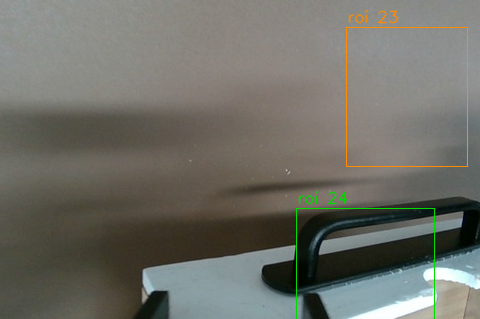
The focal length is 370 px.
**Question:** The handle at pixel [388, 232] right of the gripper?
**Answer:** Yes.

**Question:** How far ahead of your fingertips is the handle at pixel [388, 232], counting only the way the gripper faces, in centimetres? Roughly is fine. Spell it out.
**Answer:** Ten centimetres.

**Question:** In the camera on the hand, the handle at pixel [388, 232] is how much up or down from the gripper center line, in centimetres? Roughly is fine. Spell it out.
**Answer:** Up by one centimetre.

